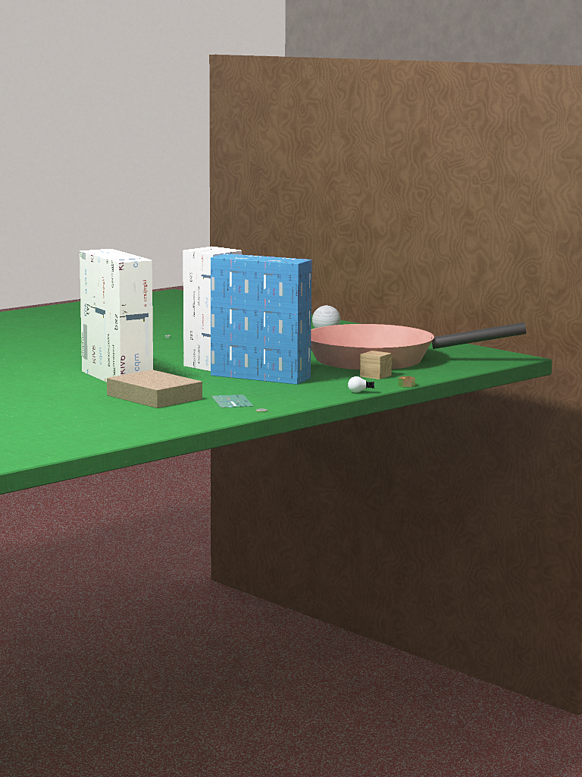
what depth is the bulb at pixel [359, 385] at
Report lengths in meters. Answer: ~2.82 metres.
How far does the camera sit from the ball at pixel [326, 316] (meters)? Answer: ~3.33 metres.
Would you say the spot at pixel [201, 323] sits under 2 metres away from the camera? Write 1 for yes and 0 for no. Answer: 0
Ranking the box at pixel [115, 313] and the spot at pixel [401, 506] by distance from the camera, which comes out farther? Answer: The spot at pixel [401, 506].
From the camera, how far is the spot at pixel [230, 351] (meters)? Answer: ~2.94 metres.
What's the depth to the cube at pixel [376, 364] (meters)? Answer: ~2.94 metres.
